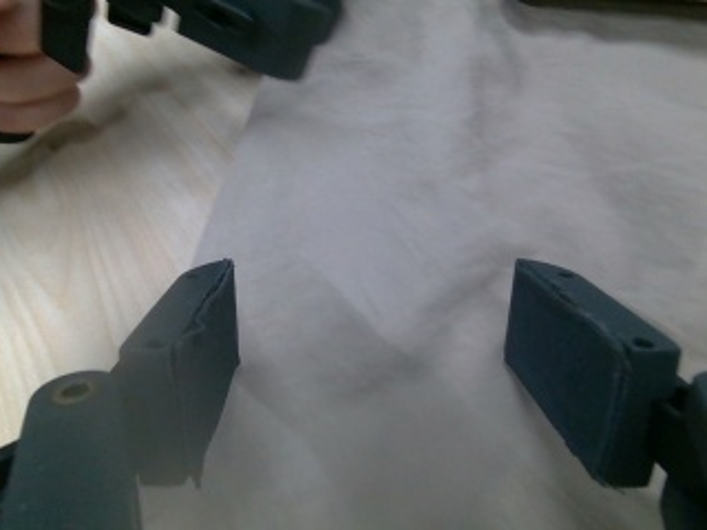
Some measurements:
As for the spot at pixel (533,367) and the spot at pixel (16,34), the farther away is the spot at pixel (16,34).
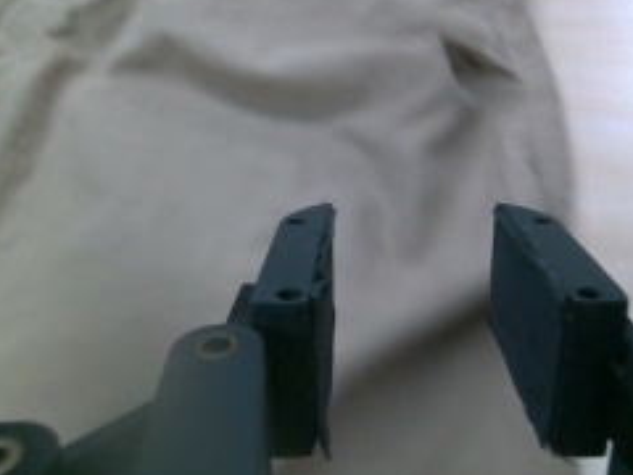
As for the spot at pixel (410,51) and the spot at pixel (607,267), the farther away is the spot at pixel (410,51).
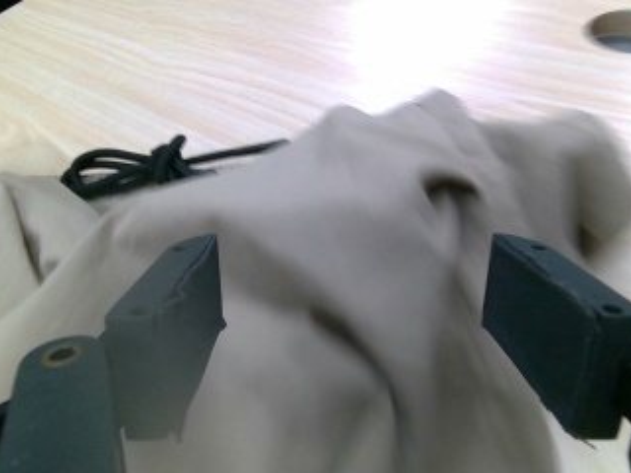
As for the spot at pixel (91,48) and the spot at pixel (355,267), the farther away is the spot at pixel (91,48).
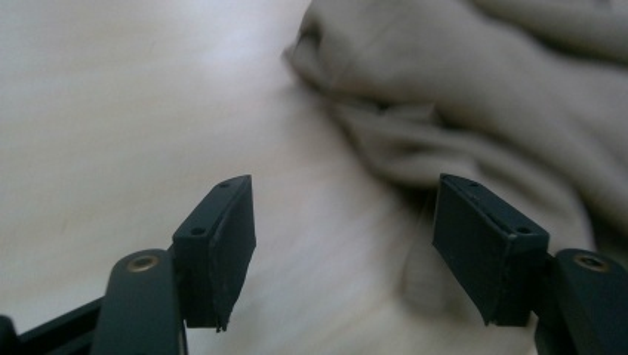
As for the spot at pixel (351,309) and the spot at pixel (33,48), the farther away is the spot at pixel (33,48).
